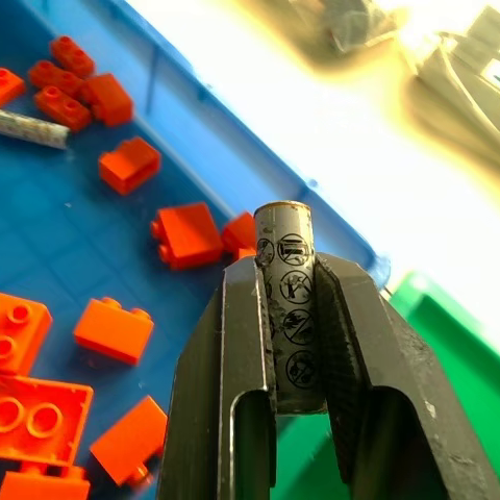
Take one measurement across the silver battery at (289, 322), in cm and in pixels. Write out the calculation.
Real size ≈ 4.8 cm
Edge pixels: (281, 201), (296, 412)
Size in the image = sqrt((296 - 281)^2 + (412 - 201)^2) = 212 px
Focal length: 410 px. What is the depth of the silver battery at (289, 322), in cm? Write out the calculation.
Depth = focal length * real size / size in the image = 410 * 4.8 / 212 = 9.3 cm
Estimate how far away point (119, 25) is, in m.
0.244
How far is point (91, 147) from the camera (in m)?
0.252
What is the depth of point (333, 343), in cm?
7.3
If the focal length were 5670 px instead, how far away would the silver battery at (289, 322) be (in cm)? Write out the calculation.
Depth = focal length * real size / size in the image = 5670 * 4.8 / 212 = 128.4 cm
